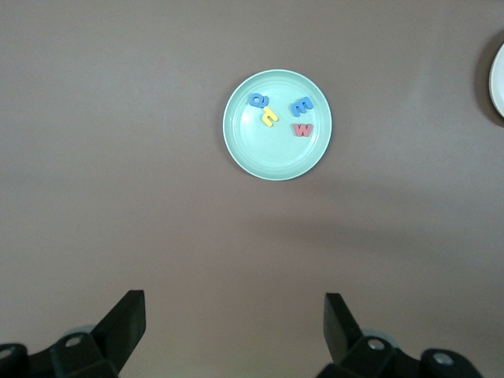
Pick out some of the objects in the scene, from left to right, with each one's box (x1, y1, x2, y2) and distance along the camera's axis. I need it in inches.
turquoise plate: [223, 69, 332, 180], 23.1 in
blue letter: [249, 93, 269, 108], 22.3 in
yellow letter: [262, 106, 279, 127], 22.5 in
blue letter: [291, 97, 313, 117], 22.4 in
red letter w: [293, 124, 313, 137], 22.6 in

